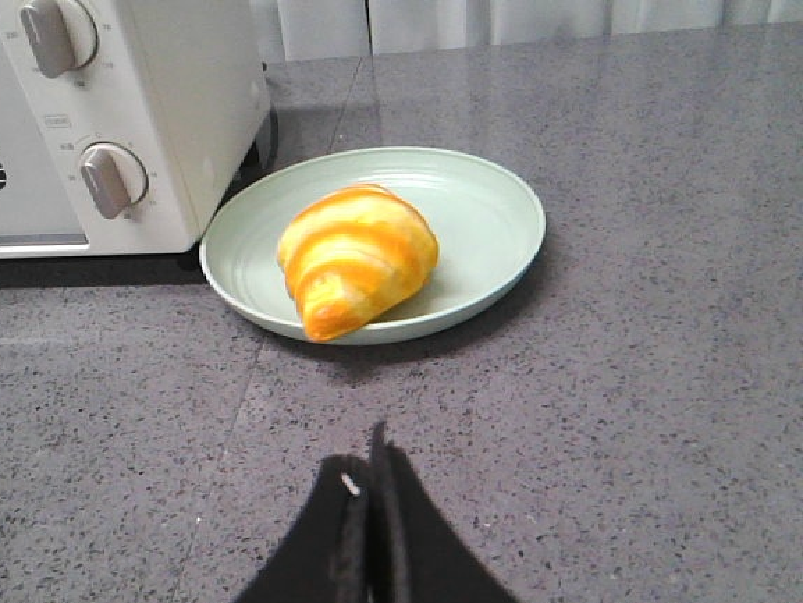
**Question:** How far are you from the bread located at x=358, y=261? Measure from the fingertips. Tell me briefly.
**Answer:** The separation between the fingertips and the bread located at x=358, y=261 measures 20.6 cm.

